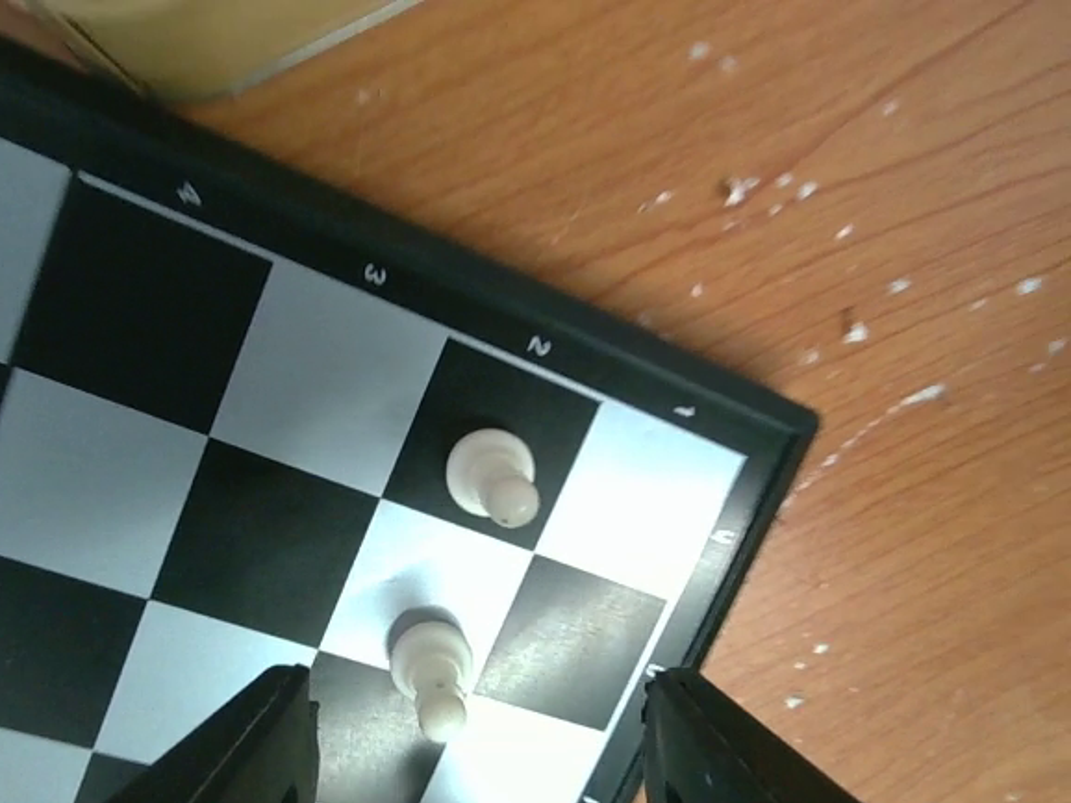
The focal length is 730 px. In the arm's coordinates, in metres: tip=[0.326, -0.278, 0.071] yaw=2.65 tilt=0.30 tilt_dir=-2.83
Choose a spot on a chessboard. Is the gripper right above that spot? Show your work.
Chessboard: pixel (188, 381)
Where the gripper would land: (434, 583)
Gap right in the image: about -0.040 m
Gap up in the image: about 0.040 m
Image right, in the arm's axes = (cos(yaw), sin(yaw)) = (cos(2.65), sin(2.65)) = (-0.882, 0.472)
Image up, in the arm's axes = (-sin(yaw), cos(yaw)) = (-0.472, -0.882)
Move = gap right * image right + gap up * image up = -0.040 * (-0.882, 0.472) + 0.040 * (-0.472, -0.882) = (0.016, -0.054) m
New position = tip + move = (0.326, -0.278) + (0.016, -0.054) = (0.342, -0.332) m
Length of the move = sqrt(0.016^2 + (-0.054)^2) = 0.056 m
Lined up (within 0.02 m)? 0.056 >= 0.02, so no
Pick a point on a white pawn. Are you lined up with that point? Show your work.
White pawn: pixel (491, 464)
Where the gripper would land: (434, 583)
Gap right in the image: about 0.009 m
Gap up in the image: about 0.025 m
Image right, in the arm's axes = (cos(yaw), sin(yaw)) = (cos(2.65), sin(2.65)) = (-0.882, 0.472)
Image up, in the arm's axes = (-sin(yaw), cos(yaw)) = (-0.472, -0.882)
Move = gap right * image right + gap up * image up = 0.009 * (-0.882, 0.472) + 0.025 * (-0.472, -0.882) = (-0.020, -0.018) m
New position = tip + move = (0.326, -0.278) + (-0.020, -0.018) = (0.306, -0.296) m
Length of the move = sqrt((-0.020)^2 + (-0.018)^2) = 0.027 m
Lined up (within 0.02 m)? 0.027 >= 0.02, so no
